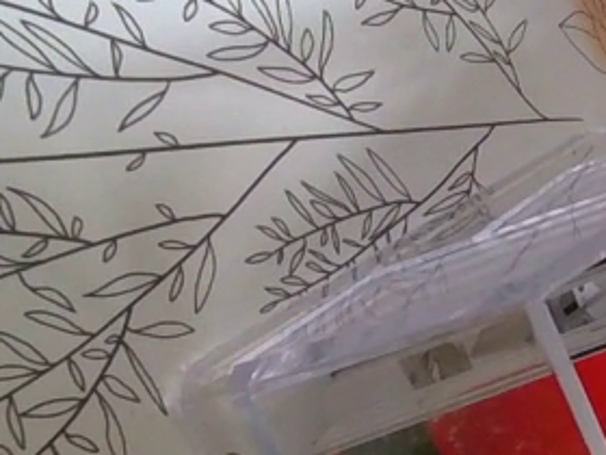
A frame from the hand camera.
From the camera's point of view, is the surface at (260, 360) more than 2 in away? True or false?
True.
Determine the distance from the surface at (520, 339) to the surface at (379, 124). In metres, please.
Approximately 0.053 m.
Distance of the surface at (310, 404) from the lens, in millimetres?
It's 94 mm away.
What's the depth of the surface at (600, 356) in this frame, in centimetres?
About 8.6 cm from the camera.
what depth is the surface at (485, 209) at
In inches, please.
It's about 5.4 in away.
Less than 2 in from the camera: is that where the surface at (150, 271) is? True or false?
False.
